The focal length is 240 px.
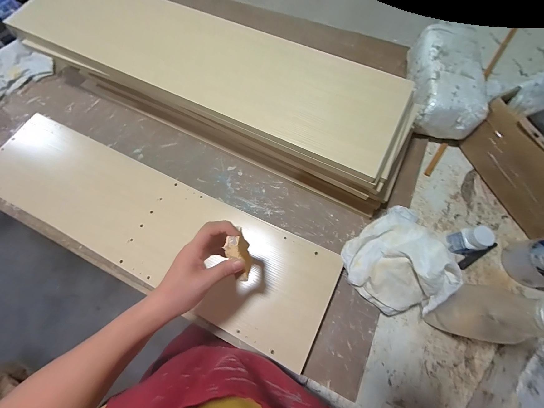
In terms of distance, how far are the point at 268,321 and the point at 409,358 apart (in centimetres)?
26.3

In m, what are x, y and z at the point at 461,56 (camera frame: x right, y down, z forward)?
(0.396, -0.309, 0.495)

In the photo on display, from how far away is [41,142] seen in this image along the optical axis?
1.842 ft

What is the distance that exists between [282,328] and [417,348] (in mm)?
250

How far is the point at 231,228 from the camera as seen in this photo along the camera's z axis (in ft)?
0.946

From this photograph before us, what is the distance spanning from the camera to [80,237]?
1.626 ft

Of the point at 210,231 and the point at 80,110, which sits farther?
the point at 80,110

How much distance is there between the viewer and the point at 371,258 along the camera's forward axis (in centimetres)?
41.5

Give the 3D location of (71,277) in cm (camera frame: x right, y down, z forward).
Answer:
(-123.8, 45.5, 146.3)

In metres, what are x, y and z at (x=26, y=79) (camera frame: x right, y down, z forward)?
(-0.693, -0.351, 0.667)

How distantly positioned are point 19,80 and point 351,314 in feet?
3.407

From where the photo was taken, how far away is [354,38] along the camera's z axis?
66.0 cm

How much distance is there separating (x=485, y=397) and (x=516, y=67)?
2.610 feet

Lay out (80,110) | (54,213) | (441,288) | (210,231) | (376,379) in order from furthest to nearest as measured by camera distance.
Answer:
1. (80,110)
2. (54,213)
3. (376,379)
4. (441,288)
5. (210,231)

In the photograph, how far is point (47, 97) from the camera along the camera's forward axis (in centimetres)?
65.1

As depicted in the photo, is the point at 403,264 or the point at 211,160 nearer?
the point at 403,264

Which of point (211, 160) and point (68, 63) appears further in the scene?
point (68, 63)

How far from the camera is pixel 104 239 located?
48.0 cm

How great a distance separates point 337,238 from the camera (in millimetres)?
480

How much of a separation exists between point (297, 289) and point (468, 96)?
503 mm

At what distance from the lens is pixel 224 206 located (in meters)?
0.484

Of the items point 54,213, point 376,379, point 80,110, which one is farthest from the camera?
point 80,110

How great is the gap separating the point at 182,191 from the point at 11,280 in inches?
70.70
